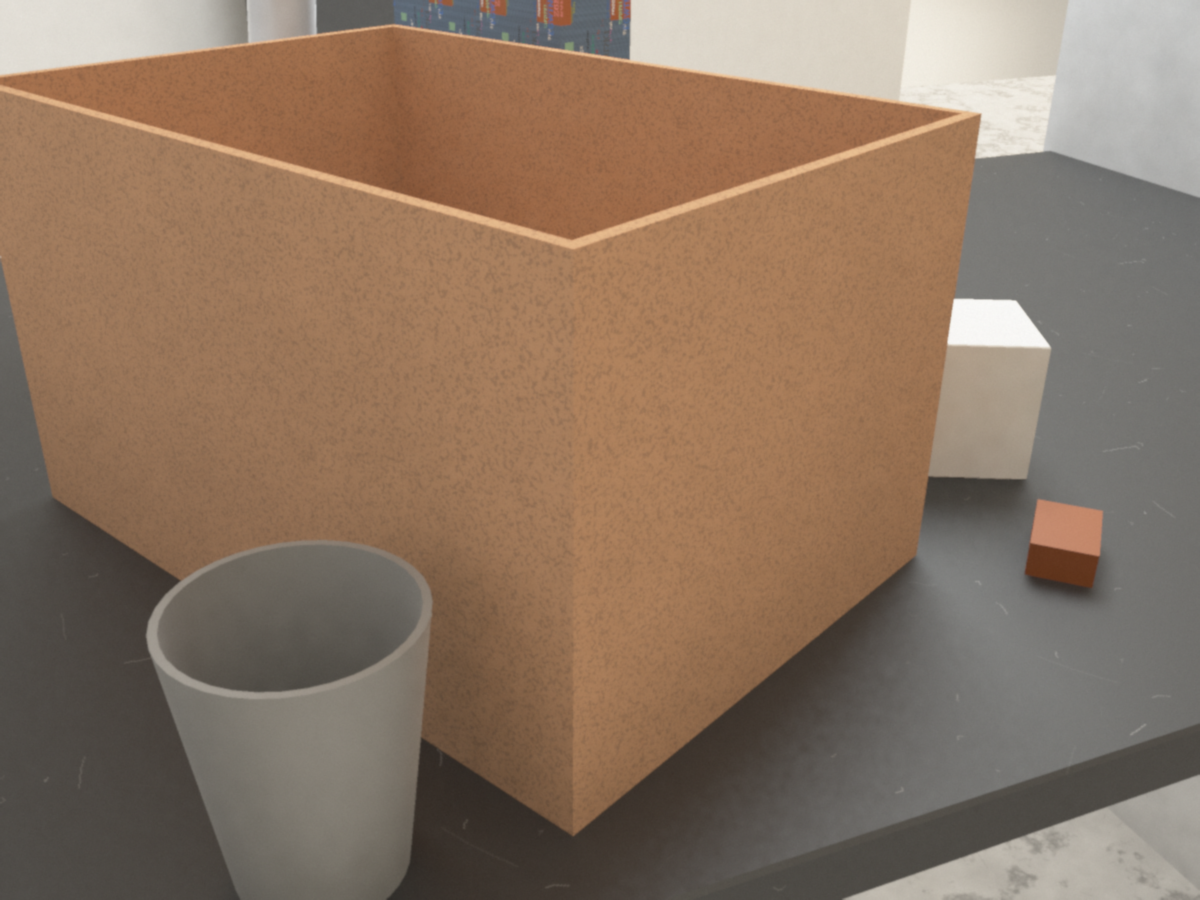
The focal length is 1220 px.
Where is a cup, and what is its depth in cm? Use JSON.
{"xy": [312, 751], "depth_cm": 36.0}
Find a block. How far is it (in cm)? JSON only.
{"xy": [1064, 543], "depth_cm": 59.6}
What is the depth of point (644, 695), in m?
0.452
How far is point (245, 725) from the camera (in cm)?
35.2
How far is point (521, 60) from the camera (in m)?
0.676
